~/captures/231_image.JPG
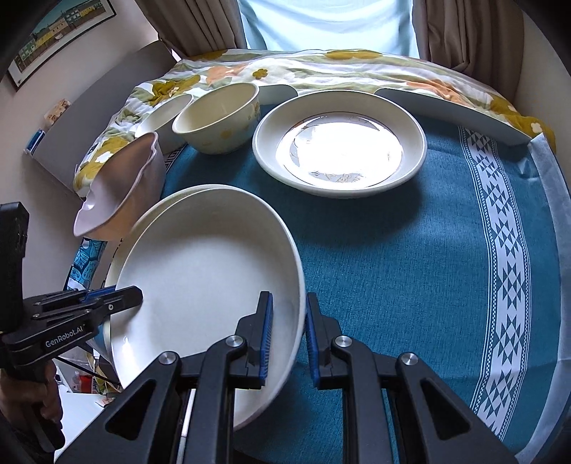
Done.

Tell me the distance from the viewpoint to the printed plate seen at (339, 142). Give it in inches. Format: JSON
{"estimate_in": 8.4}
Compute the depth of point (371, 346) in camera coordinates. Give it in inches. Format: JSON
{"estimate_in": 5.1}
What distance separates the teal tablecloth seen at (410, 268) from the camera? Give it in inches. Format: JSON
{"estimate_in": 5.8}
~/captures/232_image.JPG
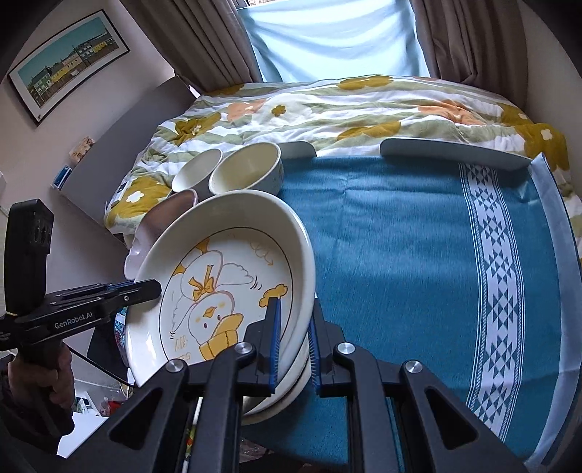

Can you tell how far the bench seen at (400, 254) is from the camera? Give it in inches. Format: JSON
{"estimate_in": 8.5}
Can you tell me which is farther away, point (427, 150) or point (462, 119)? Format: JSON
{"estimate": "point (462, 119)"}
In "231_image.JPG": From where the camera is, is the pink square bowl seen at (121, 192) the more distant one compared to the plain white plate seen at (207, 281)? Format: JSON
{"estimate": true}
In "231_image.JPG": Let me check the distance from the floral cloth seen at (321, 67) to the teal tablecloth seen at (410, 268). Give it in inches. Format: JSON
{"estimate_in": 34.4}
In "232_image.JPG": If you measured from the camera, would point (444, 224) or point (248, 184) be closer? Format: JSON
{"estimate": "point (444, 224)"}
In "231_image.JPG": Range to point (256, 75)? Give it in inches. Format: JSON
{"estimate_in": 27.4}
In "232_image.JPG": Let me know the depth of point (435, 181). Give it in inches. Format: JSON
{"estimate_in": 9.5}
